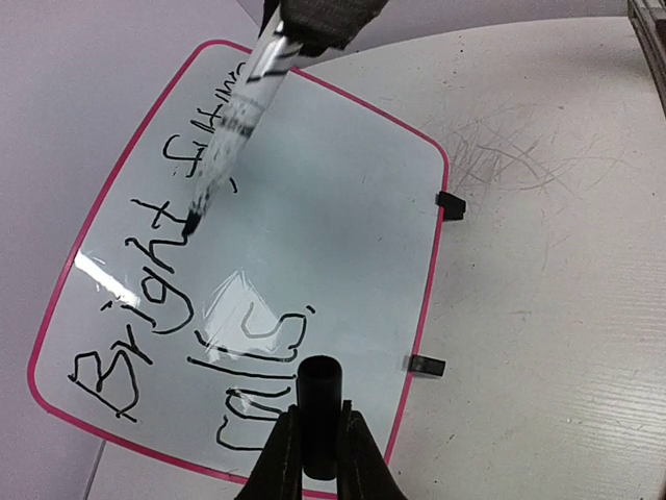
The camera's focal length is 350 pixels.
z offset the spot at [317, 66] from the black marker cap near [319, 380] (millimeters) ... 623
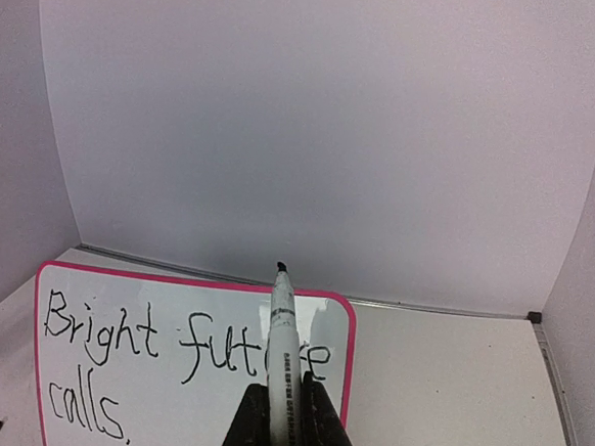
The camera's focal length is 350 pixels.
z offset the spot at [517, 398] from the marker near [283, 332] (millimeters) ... 322
